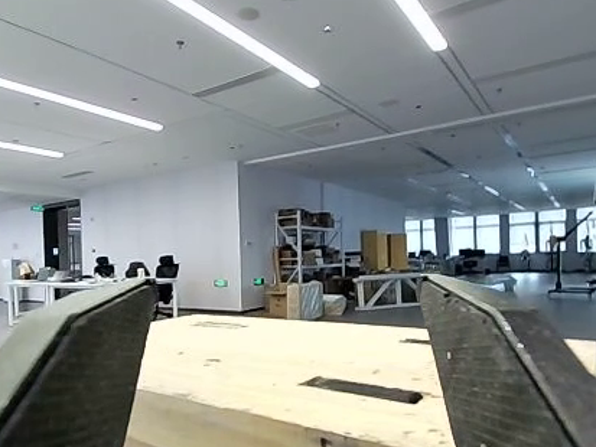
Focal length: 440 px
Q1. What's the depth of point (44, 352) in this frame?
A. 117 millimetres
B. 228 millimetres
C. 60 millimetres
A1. C.

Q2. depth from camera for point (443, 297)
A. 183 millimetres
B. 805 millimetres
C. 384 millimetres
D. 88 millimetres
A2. D.

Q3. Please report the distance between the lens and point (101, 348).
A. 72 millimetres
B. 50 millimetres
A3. A.

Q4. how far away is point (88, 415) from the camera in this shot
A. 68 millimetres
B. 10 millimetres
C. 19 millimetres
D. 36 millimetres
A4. A.

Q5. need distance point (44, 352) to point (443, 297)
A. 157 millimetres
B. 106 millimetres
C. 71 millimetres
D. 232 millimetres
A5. C.

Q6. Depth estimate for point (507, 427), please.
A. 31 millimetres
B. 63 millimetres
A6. B.

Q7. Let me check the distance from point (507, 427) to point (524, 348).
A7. 12 millimetres.

